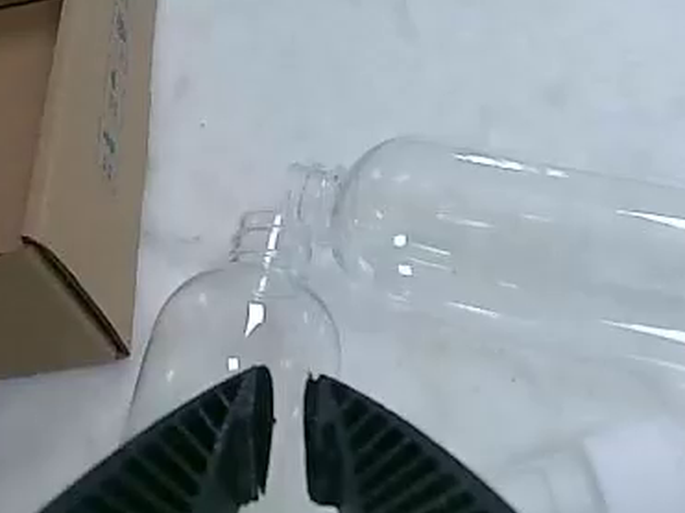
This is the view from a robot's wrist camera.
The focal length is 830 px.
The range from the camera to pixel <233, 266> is 24 centimeters.
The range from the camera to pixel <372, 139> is 26 centimeters.
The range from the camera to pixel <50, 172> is 20 centimeters.
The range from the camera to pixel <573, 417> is 20 centimeters.
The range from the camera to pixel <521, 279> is 22 centimeters.
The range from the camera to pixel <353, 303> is 23 centimeters.
